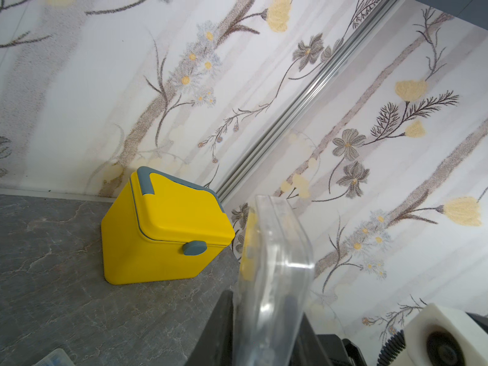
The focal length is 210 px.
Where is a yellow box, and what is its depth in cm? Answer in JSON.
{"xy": [167, 229], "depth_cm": 32.8}
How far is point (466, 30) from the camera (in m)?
0.577
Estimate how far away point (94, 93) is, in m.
0.359
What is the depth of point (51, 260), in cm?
31.4
